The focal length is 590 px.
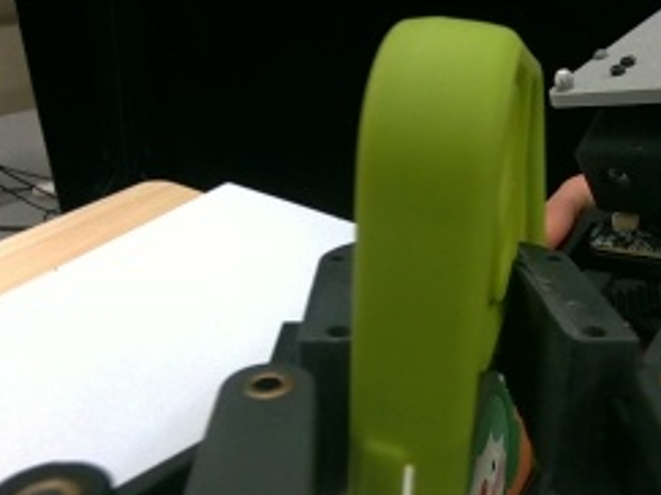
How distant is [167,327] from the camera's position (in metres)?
0.396

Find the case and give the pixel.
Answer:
(428, 278)

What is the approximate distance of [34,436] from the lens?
314 mm

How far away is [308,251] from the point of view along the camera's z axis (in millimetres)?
492

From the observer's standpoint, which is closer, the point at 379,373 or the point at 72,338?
the point at 379,373

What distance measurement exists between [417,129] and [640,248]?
14.8 centimetres

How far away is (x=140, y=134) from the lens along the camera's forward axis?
138.8 cm

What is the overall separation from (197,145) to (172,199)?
826 mm

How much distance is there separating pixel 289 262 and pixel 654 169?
1.102 ft

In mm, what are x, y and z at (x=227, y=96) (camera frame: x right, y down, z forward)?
(-216, -321, 1286)

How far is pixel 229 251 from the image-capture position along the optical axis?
0.485 metres

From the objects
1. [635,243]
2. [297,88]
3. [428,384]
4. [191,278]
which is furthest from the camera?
[297,88]

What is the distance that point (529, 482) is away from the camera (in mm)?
130

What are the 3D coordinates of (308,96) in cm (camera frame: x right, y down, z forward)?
(-4.0, -30.0, 118.7)

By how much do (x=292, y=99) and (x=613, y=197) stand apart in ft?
3.520

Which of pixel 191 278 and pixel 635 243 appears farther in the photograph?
pixel 191 278

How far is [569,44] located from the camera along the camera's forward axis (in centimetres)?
89.2

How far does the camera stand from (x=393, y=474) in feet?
0.248
